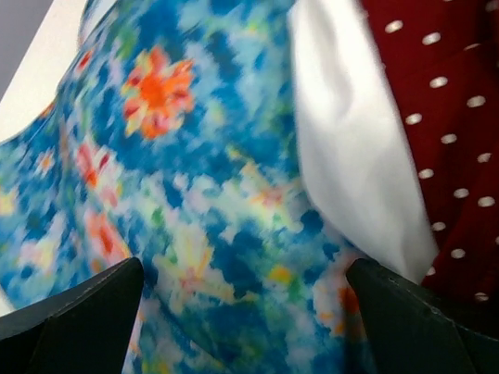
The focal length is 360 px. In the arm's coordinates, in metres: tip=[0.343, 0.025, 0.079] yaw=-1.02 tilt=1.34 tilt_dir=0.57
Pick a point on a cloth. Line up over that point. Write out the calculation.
Cloth: pixel (357, 165)
Spot straight below the gripper: (251, 271)
Error right in the picture ≈ 0.035 m
Error up in the picture ≈ 0.016 m
Picture right, in the arm's axes = (cos(yaw), sin(yaw)) = (cos(-1.02), sin(-1.02)) = (0.523, -0.852)
Picture up, in the arm's axes = (-sin(yaw), cos(yaw)) = (0.852, 0.523)
Move = error right · picture right + error up · picture up = 0.035 · (0.523, -0.852) + 0.016 · (0.852, 0.523) = (0.032, -0.021) m
Goal = tip + move = (0.343, 0.025) + (0.032, -0.021) = (0.375, 0.004) m
Length of the move = √(0.032² + (-0.021)²) = 0.038 m
Lined up before the move (within 0.02 m)? 0.038 ≥ 0.02, so no
